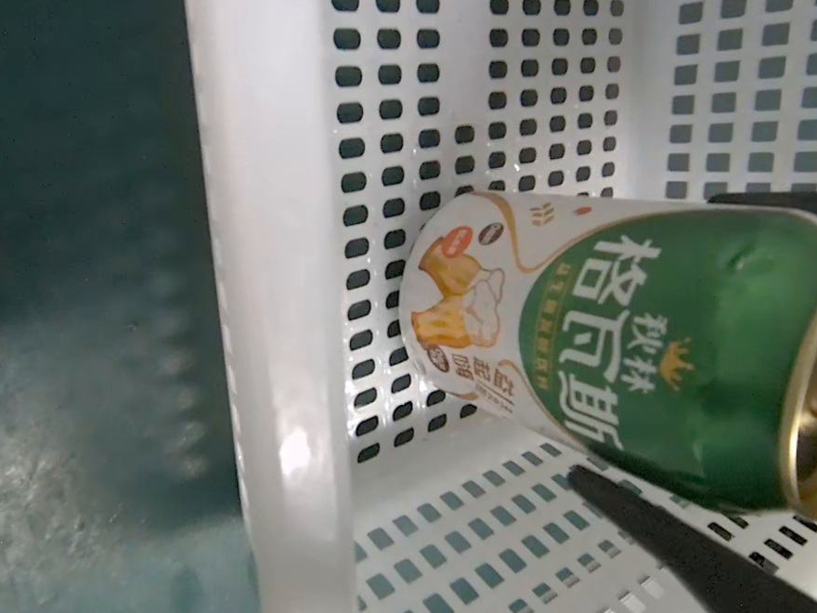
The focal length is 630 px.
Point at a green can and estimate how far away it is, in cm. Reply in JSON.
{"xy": [697, 340], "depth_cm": 12.2}
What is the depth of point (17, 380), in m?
0.148
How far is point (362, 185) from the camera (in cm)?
18.6
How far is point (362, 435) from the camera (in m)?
0.205
